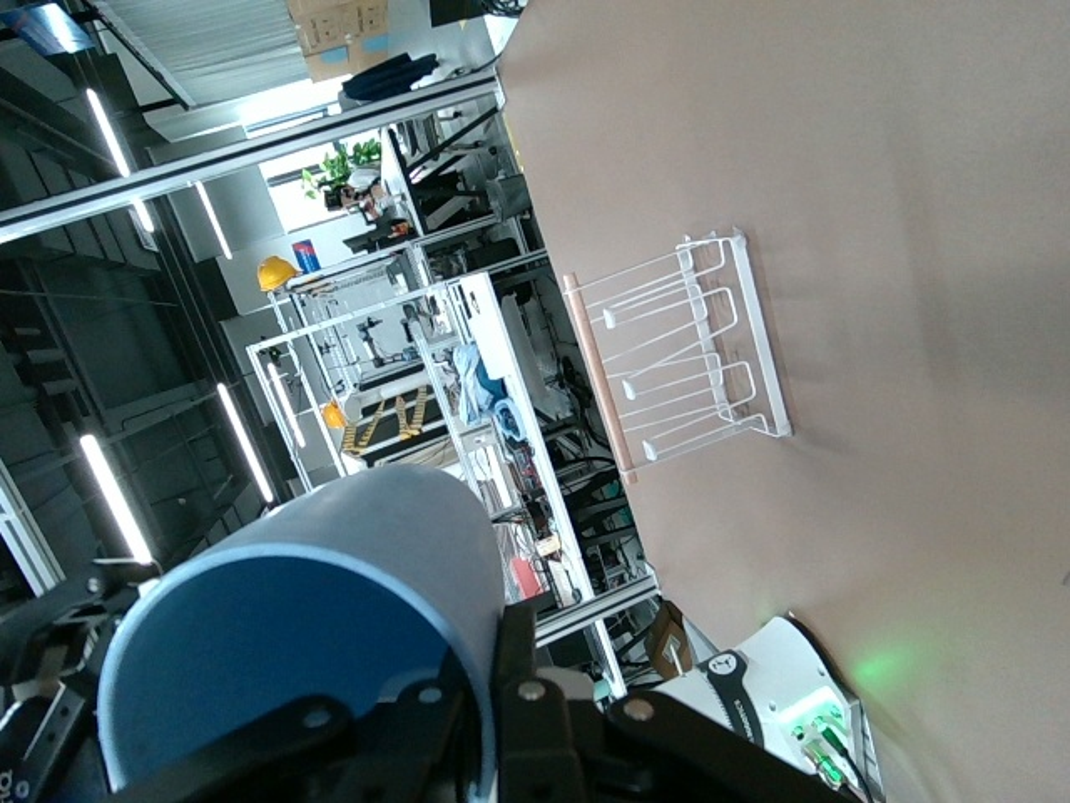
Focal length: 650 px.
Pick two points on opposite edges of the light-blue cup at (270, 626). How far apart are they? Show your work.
Physical size: about 7.2 cm
Opposite edges: (123, 623), (495, 633)
Size in the image = sqrt((495 - 123)^2 + (633 - 623)^2) = 372 px
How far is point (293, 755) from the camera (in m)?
0.10
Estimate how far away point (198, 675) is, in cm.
14.7
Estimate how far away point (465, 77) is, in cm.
127.6
